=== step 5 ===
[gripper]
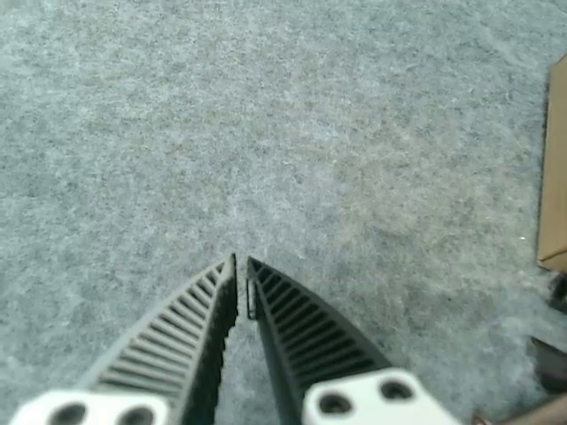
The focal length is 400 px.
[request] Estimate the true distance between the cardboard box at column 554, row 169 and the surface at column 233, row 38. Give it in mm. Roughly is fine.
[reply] 205 millimeters
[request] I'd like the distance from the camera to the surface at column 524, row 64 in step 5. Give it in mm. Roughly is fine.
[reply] 276 millimeters
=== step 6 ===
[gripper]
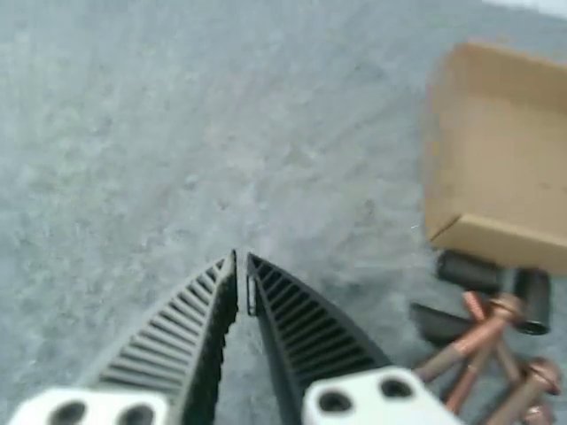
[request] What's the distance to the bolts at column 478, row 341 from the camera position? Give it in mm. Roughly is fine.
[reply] 196 millimeters
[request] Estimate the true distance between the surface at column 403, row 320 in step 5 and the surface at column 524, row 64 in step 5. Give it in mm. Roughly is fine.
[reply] 213 millimeters
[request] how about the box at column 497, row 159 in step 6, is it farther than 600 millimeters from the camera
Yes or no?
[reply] no
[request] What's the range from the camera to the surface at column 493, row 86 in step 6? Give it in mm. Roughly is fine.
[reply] 306 millimeters
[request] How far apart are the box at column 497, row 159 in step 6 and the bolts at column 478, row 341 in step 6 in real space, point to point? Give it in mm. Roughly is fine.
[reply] 147 millimeters
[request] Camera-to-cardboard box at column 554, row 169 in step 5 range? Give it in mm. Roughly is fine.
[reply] 214 millimeters
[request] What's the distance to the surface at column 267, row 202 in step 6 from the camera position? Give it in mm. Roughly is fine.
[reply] 248 millimeters
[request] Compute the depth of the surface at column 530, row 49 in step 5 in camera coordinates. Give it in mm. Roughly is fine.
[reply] 285 millimeters
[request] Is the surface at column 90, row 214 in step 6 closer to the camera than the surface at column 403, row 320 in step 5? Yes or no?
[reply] no
